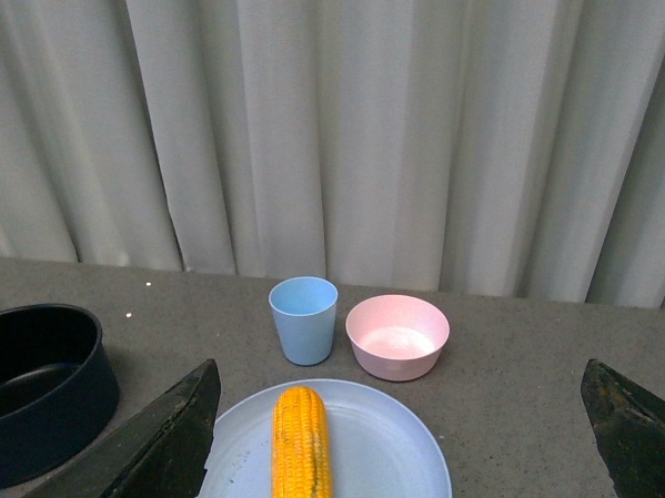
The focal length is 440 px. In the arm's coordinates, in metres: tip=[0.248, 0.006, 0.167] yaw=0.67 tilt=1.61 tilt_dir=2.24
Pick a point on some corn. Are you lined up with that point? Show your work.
Corn: at (302, 494)
Going straight down, the gripper lands: below the picture
Offset right in the picture ~ -0.051 m
Offset up in the picture ~ 0.132 m
Picture right, in the arm's axes = (cos(yaw), sin(yaw)) = (cos(0.67), sin(0.67)) = (0.784, 0.621)
Picture up, in the arm's axes = (-sin(yaw), cos(yaw)) = (-0.621, 0.784)
Move = offset right * picture right + offset up * picture up = -0.051 * (0.784, 0.621) + 0.132 * (-0.621, 0.784) = (-0.122, 0.072) m
New position = tip + move = (0.248, 0.006) + (-0.122, 0.072) = (0.126, 0.078) m
Distance to move = sqrt((-0.122)**2 + 0.072**2) = 0.142 m
Lined up (within 0.02 m)? 0.142 >= 0.02, so no
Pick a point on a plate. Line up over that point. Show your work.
Plate: at (391, 474)
Going straight down, the gripper lands: below the picture
Offset right in the picture ~ 0.018 m
Offset up in the picture ~ 0.182 m
Picture right, in the arm's axes = (cos(yaw), sin(yaw)) = (cos(0.67), sin(0.67)) = (0.784, 0.621)
Picture up, in the arm's axes = (-sin(yaw), cos(yaw)) = (-0.621, 0.784)
Move = offset right * picture right + offset up * picture up = 0.018 * (0.784, 0.621) + 0.182 * (-0.621, 0.784) = (-0.099, 0.154) m
New position = tip + move = (0.248, 0.006) + (-0.099, 0.154) = (0.149, 0.160) m
Distance to move = sqrt((-0.099)**2 + 0.154**2) = 0.183 m
Lined up before the move (within 0.02 m)? 0.183 >= 0.02, so no
